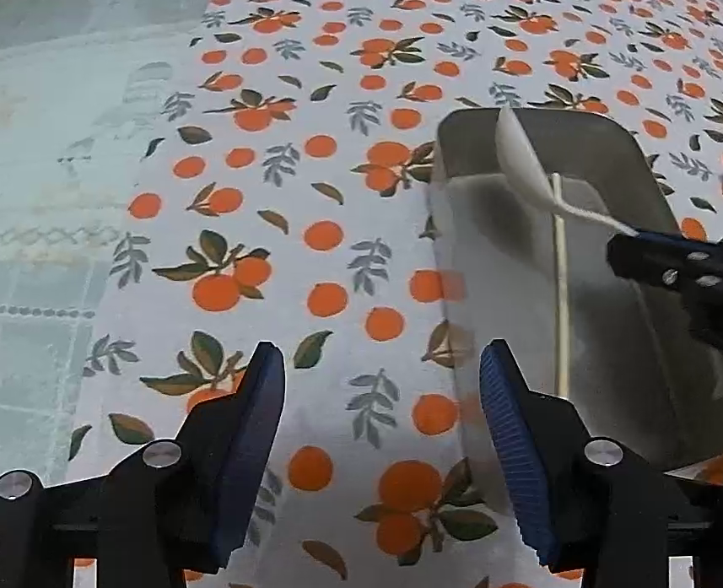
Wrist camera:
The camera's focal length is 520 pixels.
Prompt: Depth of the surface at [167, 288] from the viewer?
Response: about 10.8 inches

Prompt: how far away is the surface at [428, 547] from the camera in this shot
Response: about 8.1 inches

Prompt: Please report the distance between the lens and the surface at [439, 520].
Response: about 8.4 inches

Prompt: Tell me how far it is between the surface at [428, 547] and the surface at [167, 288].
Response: about 7.4 inches

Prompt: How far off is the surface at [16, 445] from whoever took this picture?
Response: about 8.9 inches

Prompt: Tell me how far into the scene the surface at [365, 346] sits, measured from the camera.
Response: about 10.2 inches

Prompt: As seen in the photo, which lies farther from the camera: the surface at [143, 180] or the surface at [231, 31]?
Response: the surface at [231, 31]

